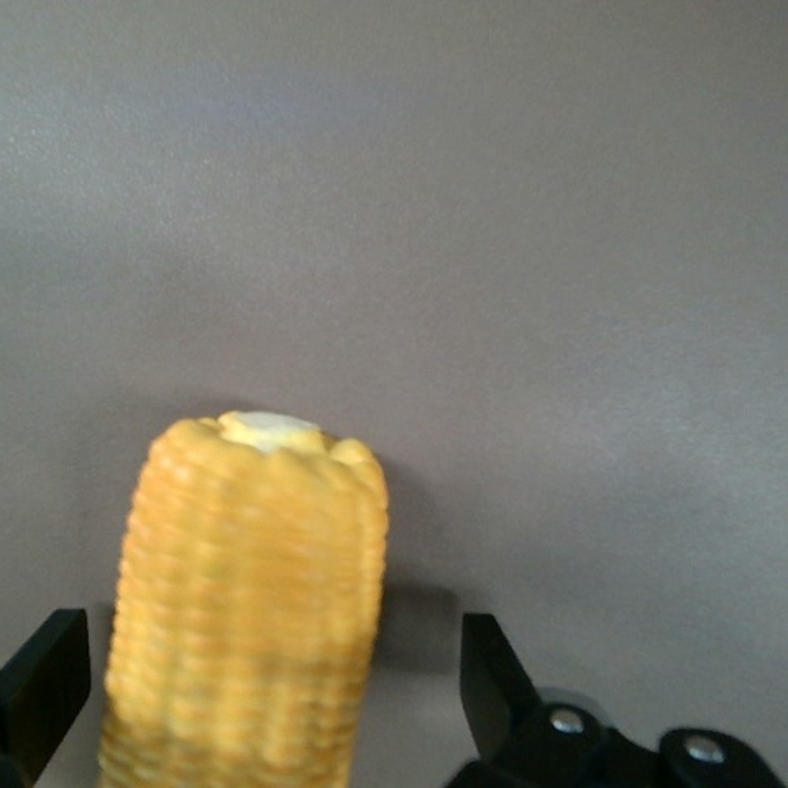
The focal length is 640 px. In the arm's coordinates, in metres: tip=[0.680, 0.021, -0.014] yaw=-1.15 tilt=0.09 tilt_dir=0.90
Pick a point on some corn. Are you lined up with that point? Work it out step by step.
Corn: at (250, 591)
Where the gripper would land: (280, 627)
Offset right in the image ≈ -0.001 m
Offset up in the image ≈ 0.025 m
Image right, in the arm's axes = (cos(yaw), sin(yaw)) = (cos(-1.15), sin(-1.15)) = (0.408, -0.913)
Image up, in the arm's axes = (-sin(yaw), cos(yaw)) = (0.913, 0.408)
Move = offset right × image right + offset up × image up = -0.001 × (0.408, -0.913) + 0.025 × (0.913, 0.408) = (0.022, 0.011) m
New position = tip + move = (0.680, 0.021) + (0.022, 0.011) = (0.702, 0.032) m
Length of the move = √(0.022² + 0.011²) = 0.025 m
Lined up (within 0.02 m)? 0.025 ≥ 0.02, so no
